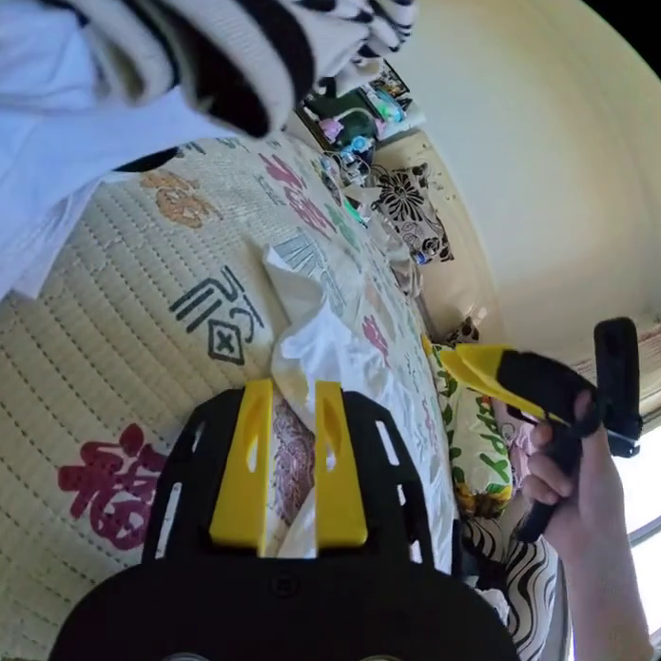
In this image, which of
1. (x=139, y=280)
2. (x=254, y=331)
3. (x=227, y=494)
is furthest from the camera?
(x=254, y=331)

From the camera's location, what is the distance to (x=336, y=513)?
0.06 m

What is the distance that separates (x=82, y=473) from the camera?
68 millimetres

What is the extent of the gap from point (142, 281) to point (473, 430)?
1238 millimetres

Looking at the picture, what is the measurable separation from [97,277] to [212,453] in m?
0.12

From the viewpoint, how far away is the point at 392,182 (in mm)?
1328

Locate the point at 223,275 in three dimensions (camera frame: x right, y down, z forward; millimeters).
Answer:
(-84, -47, 202)

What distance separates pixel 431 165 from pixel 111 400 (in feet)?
6.16

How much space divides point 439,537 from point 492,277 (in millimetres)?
1697

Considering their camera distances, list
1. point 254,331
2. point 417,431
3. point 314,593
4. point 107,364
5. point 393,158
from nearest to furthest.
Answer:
point 314,593 < point 107,364 < point 254,331 < point 417,431 < point 393,158

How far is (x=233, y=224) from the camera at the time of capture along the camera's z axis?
246 millimetres

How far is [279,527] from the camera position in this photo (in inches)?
5.74

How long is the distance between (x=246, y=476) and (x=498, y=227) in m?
2.00

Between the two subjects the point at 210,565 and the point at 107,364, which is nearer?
the point at 210,565

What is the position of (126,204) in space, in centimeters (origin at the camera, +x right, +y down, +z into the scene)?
(-13.6, -9.6, 14.2)

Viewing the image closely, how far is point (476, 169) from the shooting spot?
142.7 centimetres

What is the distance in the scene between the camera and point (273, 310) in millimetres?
240

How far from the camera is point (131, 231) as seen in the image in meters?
0.14

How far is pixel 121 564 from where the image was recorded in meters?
0.06

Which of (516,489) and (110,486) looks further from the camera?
(516,489)

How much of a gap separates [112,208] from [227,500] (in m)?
0.19

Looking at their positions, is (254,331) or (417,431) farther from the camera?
(417,431)

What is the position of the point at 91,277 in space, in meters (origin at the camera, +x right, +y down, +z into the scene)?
(-0.126, -0.035, 0.106)
